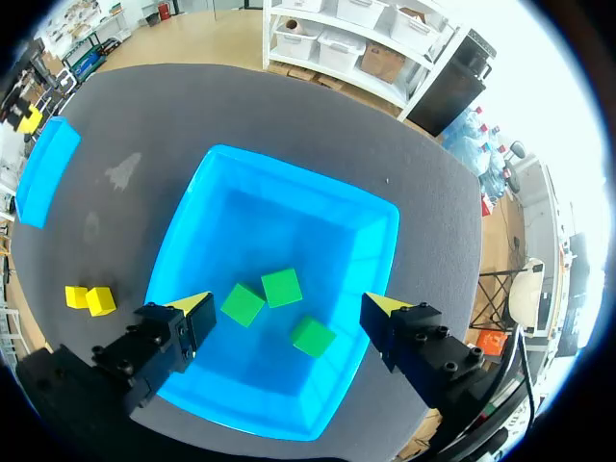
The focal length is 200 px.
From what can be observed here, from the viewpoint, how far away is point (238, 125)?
0.241 m

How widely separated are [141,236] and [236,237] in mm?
126

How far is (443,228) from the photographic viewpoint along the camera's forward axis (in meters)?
0.235

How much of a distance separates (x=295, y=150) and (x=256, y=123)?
6.8 cm

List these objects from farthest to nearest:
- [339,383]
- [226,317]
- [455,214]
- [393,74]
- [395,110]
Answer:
[395,110] > [393,74] > [455,214] > [226,317] > [339,383]

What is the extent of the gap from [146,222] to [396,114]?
5.279ft

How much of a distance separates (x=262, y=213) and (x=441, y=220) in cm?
24.4

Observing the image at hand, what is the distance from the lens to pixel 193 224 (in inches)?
6.55

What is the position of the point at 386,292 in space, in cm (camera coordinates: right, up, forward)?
(10.3, -7.7, 20.8)

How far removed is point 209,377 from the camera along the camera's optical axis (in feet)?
0.534

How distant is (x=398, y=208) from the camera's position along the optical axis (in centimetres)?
23.3

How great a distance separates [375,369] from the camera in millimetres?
183

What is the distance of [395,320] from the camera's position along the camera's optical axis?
70 millimetres

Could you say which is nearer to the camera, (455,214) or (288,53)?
(455,214)

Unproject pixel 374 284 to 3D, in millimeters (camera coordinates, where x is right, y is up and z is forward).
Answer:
(61, -46, 144)

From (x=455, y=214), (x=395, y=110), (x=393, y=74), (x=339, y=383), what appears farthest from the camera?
(x=395, y=110)

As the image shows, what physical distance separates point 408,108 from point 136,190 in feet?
4.926

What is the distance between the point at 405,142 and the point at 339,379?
315 mm

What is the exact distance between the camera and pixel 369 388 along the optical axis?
0.580ft

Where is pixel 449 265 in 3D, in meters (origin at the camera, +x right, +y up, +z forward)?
(0.217, -0.057, 0.225)

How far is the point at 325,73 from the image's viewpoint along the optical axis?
110.6 centimetres

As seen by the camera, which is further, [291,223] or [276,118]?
[276,118]

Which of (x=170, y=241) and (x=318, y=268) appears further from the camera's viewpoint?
(x=318, y=268)
